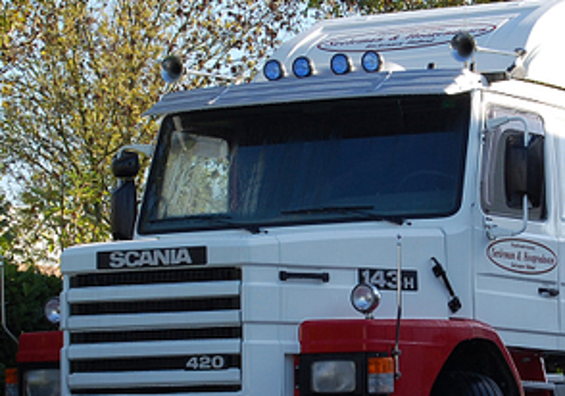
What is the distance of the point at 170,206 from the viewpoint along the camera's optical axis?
36.6ft

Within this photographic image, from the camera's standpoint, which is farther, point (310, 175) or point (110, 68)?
point (110, 68)

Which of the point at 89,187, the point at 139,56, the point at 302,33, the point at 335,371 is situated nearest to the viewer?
the point at 335,371

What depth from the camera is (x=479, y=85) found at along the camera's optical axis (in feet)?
35.3

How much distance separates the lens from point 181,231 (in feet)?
35.9

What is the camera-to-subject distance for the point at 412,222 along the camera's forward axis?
10.4 metres

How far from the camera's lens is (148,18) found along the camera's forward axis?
28.2 m

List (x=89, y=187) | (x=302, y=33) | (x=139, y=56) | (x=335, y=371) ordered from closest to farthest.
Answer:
(x=335, y=371)
(x=302, y=33)
(x=89, y=187)
(x=139, y=56)

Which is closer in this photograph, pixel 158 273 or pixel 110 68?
pixel 158 273

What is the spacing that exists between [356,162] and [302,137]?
0.44 m

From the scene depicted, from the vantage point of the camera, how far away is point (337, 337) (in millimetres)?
9614

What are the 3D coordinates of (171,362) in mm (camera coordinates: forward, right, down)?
(9999, -686, 1023)

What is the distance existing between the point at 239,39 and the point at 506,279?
59.2 ft

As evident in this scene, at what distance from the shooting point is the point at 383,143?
421 inches

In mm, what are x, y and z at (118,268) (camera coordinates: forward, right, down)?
(10204, -1036, 445)

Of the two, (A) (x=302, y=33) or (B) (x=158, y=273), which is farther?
(A) (x=302, y=33)

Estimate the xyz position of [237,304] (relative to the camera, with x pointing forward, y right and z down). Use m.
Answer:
(9.86, -0.28, 0.66)

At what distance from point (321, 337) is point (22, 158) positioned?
20.9 m

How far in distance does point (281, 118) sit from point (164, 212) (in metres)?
1.05

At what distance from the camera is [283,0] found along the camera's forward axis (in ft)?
92.8

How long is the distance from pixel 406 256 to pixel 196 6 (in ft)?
62.0

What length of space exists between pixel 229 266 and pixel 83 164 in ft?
64.0

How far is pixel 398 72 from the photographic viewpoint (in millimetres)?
10866
